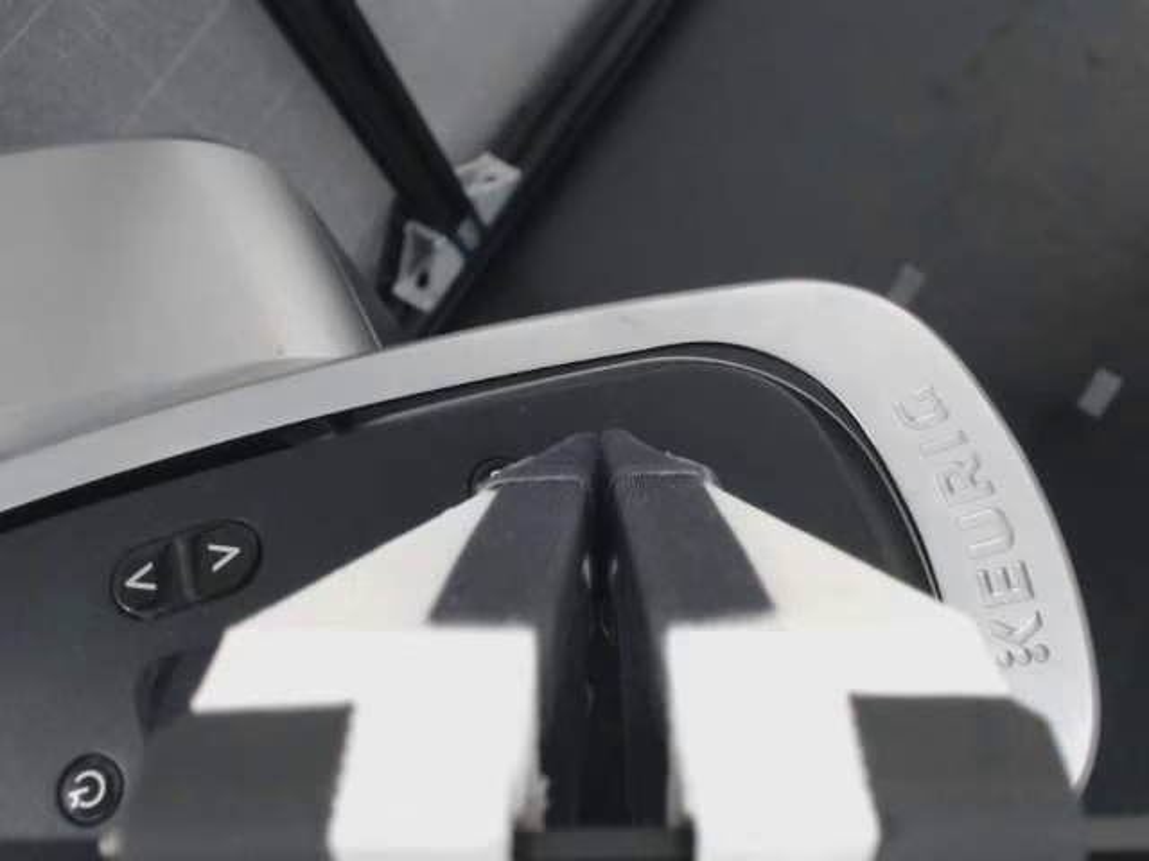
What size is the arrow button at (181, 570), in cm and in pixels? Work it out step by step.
Actual size ≈ 2.2 cm
Edges: (113, 595), (259, 543)
Apparent size = √((259 − 113)² + (595 − 543)²) = 155 px
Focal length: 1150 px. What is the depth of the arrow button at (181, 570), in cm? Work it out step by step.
Distance from the camera = focal length × actual size / apparent size = 1150 × 2.2 / 155 = 16.3 cm
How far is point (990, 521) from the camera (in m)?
0.17
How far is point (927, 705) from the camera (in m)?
0.06
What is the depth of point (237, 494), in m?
0.17
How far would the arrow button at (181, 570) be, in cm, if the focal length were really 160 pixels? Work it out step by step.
Distance from the camera = focal length × actual size / apparent size = 160 × 2.2 / 155 = 2.3 cm
